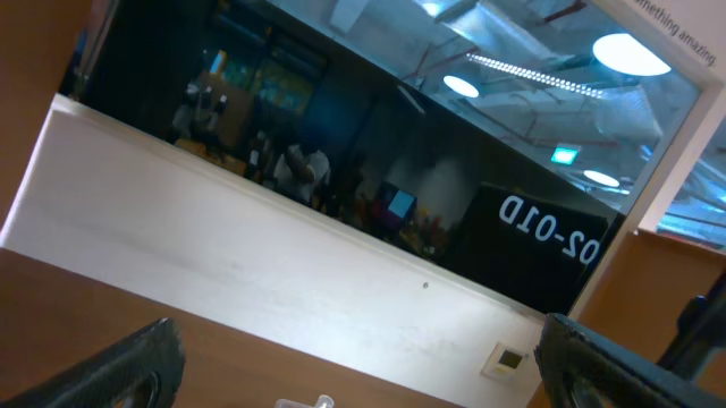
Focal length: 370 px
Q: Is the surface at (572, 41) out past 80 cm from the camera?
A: Yes
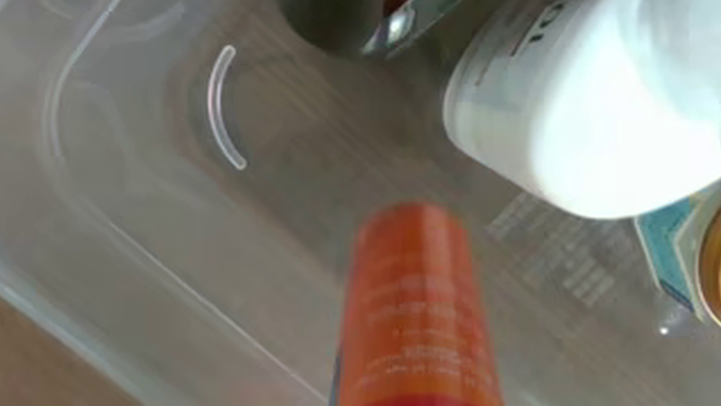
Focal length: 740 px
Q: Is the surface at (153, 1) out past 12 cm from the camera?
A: Yes
